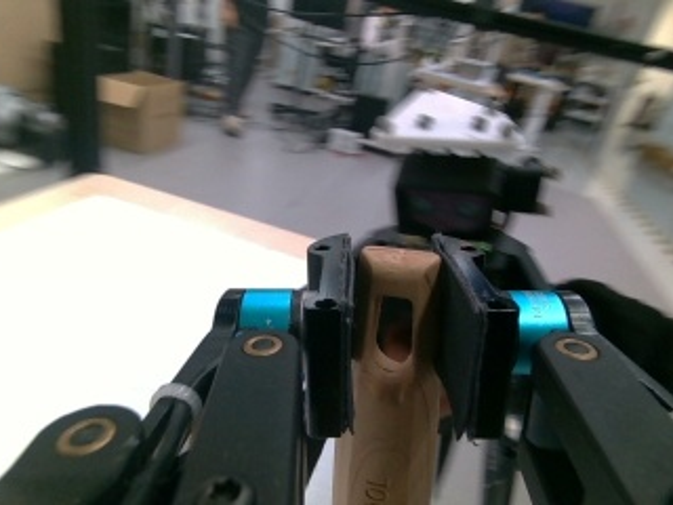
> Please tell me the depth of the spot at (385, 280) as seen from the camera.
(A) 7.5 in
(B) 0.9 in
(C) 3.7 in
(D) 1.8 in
(C) 3.7 in
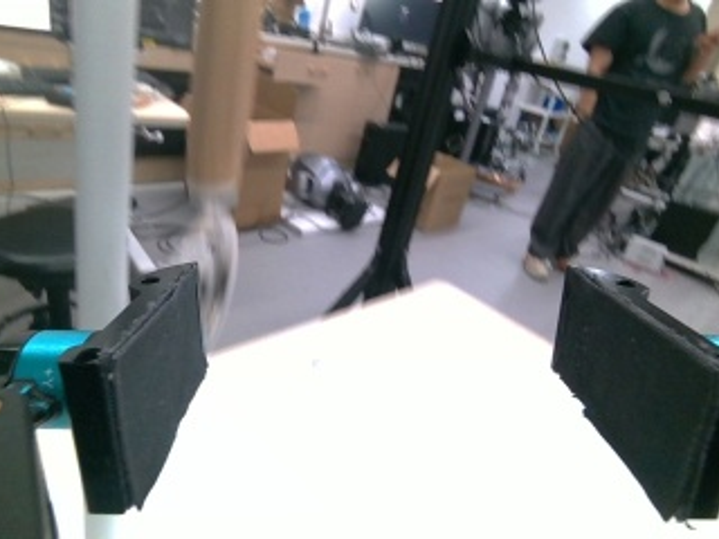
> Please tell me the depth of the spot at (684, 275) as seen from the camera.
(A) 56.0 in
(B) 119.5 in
(B) 119.5 in
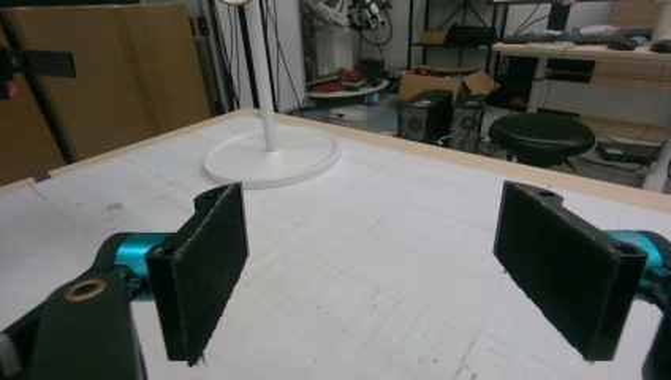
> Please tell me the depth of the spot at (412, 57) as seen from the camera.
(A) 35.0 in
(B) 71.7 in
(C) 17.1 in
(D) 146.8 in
(D) 146.8 in
